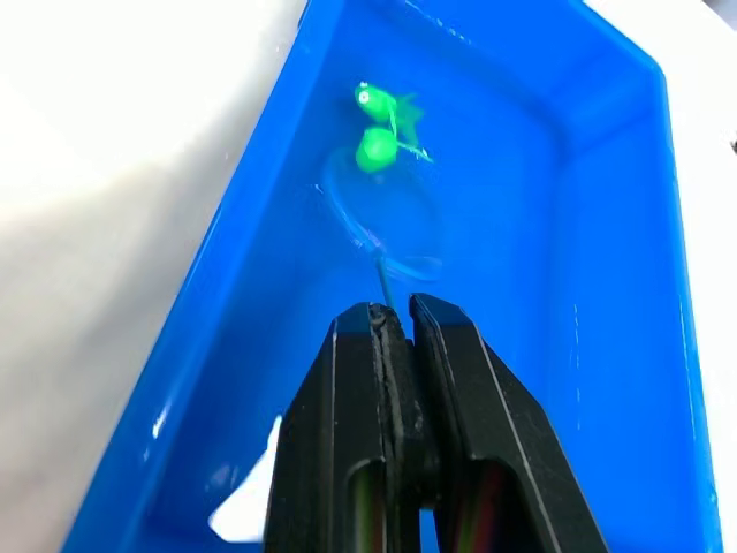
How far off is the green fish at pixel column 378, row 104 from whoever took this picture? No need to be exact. Approx. 21cm
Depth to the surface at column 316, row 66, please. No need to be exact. Approx. 15cm
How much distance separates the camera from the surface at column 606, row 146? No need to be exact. Approx. 26cm
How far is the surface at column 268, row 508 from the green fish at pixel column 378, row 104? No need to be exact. Approx. 19cm
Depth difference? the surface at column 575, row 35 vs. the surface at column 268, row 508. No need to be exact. Approx. 19cm
